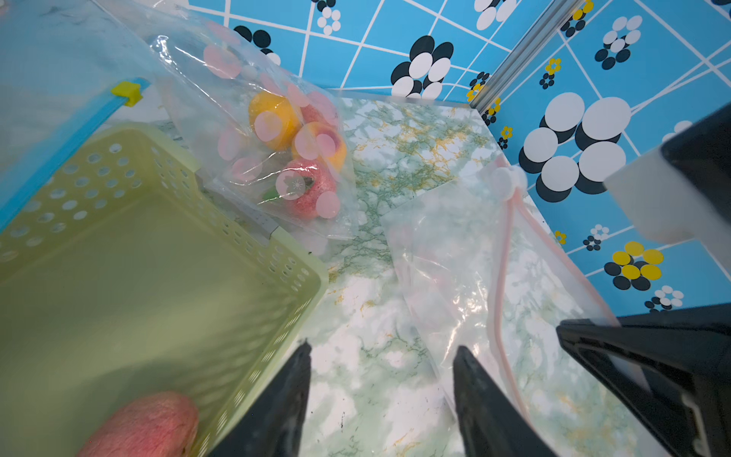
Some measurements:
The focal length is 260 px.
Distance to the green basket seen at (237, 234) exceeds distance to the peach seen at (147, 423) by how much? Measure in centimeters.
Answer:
9.2 cm
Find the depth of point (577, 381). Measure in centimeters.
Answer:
41.1 cm
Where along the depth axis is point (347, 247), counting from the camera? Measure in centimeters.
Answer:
34.2 cm
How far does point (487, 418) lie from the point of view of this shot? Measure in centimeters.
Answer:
6.6 cm
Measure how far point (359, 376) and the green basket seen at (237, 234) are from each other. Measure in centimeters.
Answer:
19.1 cm
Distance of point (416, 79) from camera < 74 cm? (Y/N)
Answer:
Y
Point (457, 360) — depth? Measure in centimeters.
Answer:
9.1 cm
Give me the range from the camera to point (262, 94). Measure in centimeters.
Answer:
23.9 cm
